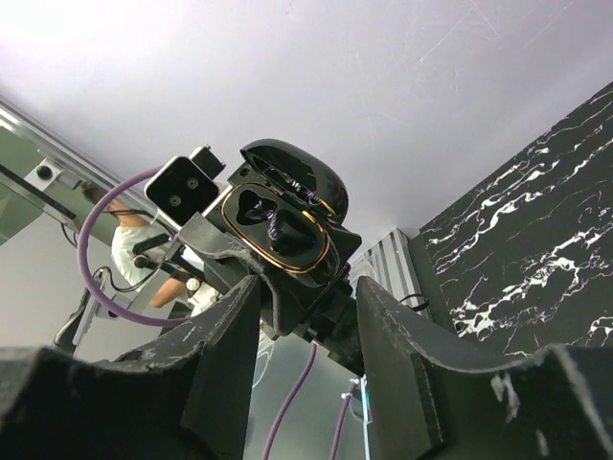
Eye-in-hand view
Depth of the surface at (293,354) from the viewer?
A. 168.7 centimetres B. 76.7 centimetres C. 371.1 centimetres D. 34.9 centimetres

B. 76.7 centimetres

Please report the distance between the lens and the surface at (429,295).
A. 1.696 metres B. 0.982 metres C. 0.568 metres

C. 0.568 metres

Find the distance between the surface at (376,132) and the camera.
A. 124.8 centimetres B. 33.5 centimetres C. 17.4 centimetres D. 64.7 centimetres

D. 64.7 centimetres

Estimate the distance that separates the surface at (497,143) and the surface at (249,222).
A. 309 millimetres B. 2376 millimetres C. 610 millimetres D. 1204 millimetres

C. 610 millimetres

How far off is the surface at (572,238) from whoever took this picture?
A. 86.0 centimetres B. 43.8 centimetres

B. 43.8 centimetres

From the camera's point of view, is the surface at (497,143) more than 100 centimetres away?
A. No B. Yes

A. No

